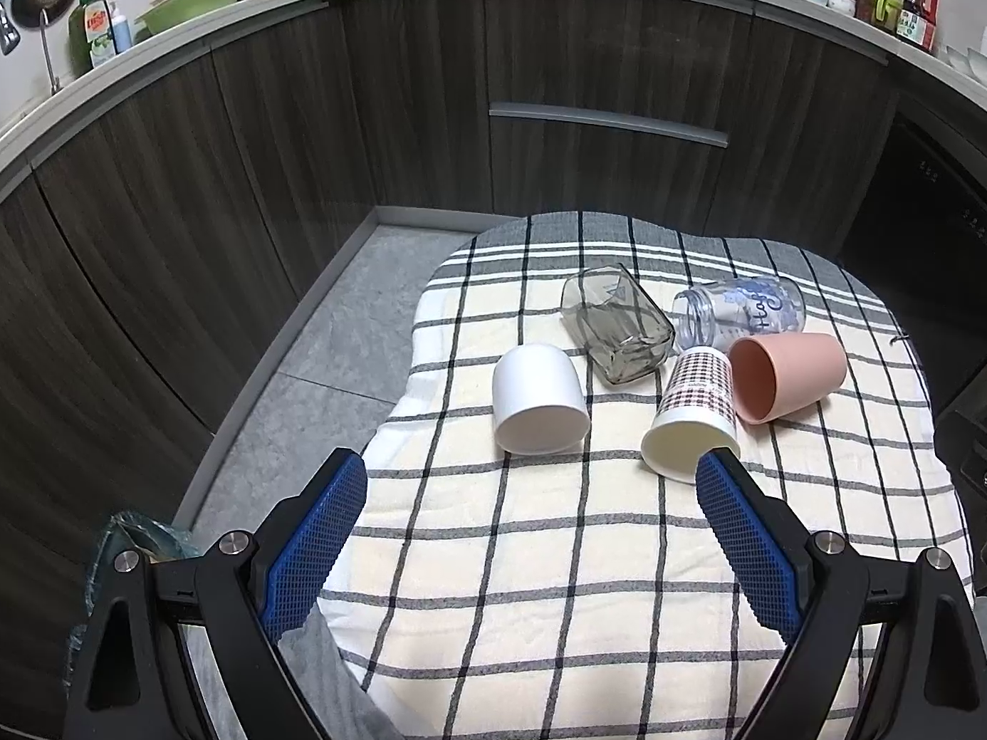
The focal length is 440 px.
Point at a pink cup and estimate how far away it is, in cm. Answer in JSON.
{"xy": [788, 374], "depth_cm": 30.3}
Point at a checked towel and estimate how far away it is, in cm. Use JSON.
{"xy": [536, 561], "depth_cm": 27.4}
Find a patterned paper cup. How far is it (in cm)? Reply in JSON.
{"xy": [692, 422], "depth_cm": 27.5}
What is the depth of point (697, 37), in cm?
75.0
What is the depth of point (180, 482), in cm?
63.4
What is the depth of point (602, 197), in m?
1.125
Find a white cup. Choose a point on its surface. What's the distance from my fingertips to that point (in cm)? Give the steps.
Where the fingertips would meet: pixel (531, 446), depth ≈ 13.1 cm
White cup: pixel (540, 397), depth ≈ 28.8 cm
Ahead = object depth − fingertip depth = 28.8 − 13.1 = 15.7 cm
Right of the fingertips ≈ 0.6 cm
Down from the fingertips ≈ 0.9 cm
Straight-line distance = √(ahead² + right² + down²) = √(15.7² + 0.6² + 0.9²) = 15.7 cm
